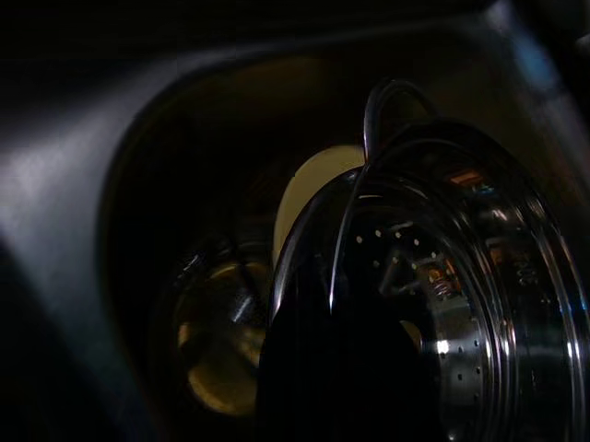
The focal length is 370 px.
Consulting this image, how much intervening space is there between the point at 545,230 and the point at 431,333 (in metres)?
0.073

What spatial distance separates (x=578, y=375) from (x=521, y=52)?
265mm

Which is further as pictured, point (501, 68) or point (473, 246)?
point (501, 68)

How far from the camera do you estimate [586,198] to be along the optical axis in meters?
0.319

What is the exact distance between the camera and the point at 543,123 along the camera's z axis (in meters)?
0.321

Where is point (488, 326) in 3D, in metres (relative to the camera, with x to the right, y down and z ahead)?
(0.096, 0.057, 0.185)

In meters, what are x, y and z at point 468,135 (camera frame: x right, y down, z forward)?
(0.074, -0.033, 0.158)

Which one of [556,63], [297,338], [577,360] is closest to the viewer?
[297,338]

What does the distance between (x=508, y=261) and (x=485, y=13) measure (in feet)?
0.725

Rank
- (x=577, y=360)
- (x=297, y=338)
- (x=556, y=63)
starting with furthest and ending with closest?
(x=556, y=63) > (x=577, y=360) > (x=297, y=338)

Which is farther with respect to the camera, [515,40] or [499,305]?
[515,40]

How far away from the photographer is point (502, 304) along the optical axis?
186 mm

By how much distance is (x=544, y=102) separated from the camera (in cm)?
31.9

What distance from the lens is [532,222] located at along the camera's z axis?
0.177m

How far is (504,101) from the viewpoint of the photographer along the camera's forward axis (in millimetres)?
319

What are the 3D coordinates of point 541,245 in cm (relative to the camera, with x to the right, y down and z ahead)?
(11.8, 1.6, 17.7)

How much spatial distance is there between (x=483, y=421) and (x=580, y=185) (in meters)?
0.249

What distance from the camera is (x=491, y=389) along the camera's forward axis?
175 millimetres

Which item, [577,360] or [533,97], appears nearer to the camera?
[577,360]

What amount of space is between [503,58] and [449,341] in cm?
25.3

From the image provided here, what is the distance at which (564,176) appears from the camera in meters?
0.322

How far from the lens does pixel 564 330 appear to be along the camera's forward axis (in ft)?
0.571
